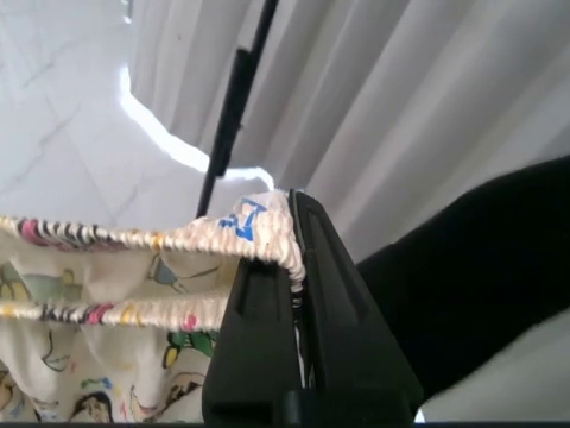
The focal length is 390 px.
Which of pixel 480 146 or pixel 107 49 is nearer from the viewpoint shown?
pixel 480 146

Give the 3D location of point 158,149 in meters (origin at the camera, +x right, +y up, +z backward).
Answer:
(-0.472, 0.241, -1.398)

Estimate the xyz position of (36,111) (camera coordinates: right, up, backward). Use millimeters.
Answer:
(-890, 368, -1299)

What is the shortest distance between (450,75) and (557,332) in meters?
0.564

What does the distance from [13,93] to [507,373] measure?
174.2cm

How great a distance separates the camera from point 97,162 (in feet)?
4.163

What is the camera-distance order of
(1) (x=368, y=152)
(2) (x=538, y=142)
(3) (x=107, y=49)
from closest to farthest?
(2) (x=538, y=142) < (1) (x=368, y=152) < (3) (x=107, y=49)

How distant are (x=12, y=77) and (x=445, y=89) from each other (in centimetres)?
148.7

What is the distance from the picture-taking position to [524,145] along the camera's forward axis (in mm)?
766

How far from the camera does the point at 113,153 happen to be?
1.313 metres

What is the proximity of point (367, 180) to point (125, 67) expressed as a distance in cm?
119.4

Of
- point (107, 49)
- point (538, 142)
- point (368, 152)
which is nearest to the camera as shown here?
point (538, 142)

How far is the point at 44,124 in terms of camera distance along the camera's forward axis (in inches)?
50.34

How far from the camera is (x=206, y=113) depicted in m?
1.482

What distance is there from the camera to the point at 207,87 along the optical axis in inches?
56.46

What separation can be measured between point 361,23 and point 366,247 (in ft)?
1.969

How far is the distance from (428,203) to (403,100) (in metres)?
0.254

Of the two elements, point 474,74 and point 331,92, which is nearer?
point 474,74

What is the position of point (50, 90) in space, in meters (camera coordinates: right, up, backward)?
(-0.892, 0.468, -1.385)

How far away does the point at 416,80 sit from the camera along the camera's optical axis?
2.948 ft

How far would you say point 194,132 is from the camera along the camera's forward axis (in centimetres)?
150.0

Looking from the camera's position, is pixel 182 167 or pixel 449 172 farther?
pixel 182 167

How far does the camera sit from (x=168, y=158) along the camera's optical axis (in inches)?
54.51
